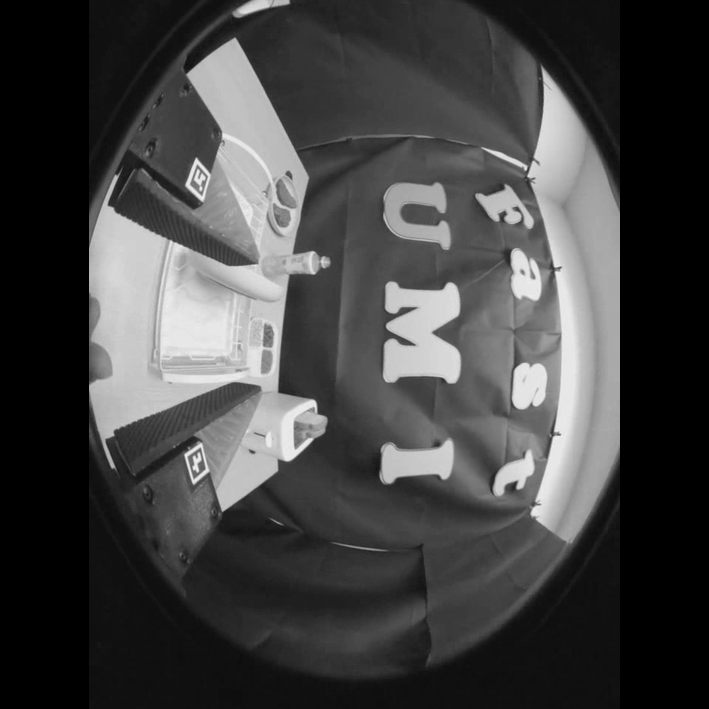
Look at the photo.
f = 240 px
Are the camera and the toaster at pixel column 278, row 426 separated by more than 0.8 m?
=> No
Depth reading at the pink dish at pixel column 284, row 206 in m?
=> About 0.614 m
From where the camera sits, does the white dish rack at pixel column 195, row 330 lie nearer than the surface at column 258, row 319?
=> Yes
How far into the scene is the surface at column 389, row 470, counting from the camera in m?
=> About 0.796 m
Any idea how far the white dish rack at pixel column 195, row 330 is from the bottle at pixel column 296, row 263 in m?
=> About 0.342 m
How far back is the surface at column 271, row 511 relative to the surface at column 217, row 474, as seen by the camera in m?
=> About 0.767 m
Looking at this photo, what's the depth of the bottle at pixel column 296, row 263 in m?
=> About 0.569 m
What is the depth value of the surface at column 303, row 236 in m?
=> About 0.843 m
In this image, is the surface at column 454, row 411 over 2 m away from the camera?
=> No
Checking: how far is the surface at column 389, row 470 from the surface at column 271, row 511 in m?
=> About 0.648 m
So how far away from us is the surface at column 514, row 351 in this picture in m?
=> About 0.726 m
